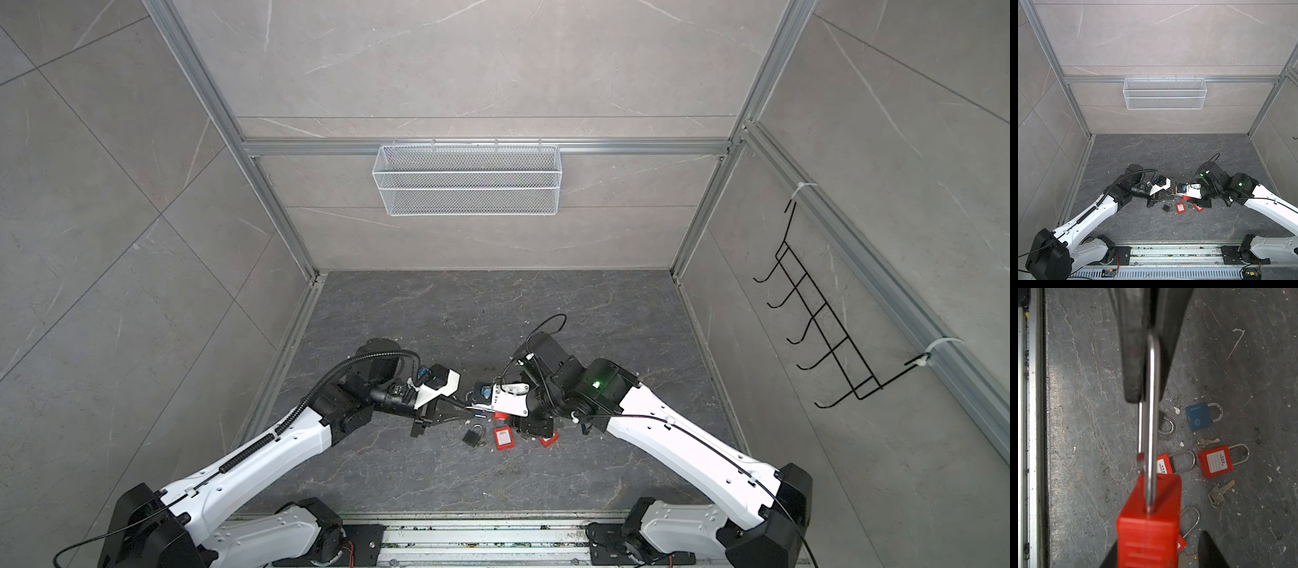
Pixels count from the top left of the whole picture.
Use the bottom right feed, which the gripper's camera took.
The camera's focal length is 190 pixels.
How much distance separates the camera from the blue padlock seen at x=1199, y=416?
30.9 cm
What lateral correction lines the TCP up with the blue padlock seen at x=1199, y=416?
right by 5.7 cm
